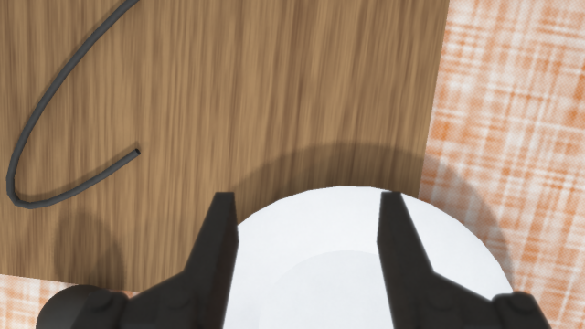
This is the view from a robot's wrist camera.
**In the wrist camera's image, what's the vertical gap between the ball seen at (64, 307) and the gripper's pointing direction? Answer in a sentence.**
Viewed through the wrist-mounted camera, the ball seen at (64, 307) is displaced vertically from the gripper's boresight by 4.3 inches down.

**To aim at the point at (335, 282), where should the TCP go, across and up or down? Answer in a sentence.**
The gripper is lined up with the point at (335, 282) once it moves 0.7 inches right and 4.4 inches down.

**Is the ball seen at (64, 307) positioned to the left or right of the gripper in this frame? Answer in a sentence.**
The lateral correction needed for the ball seen at (64, 307) is to the left.

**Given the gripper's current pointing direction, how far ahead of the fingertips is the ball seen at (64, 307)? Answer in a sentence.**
The forward offset of the ball seen at (64, 307) from the gripper's fingertips along the gripper's pointing direction is 2.4 inches.

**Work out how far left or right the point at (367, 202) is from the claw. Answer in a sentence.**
Taken left-right from the claw, the point at (367, 202) is located 1.3 inches right.

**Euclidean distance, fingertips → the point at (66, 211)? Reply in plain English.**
Straight-line range from the fingertips to the point at (66, 211): 7.7 inches.

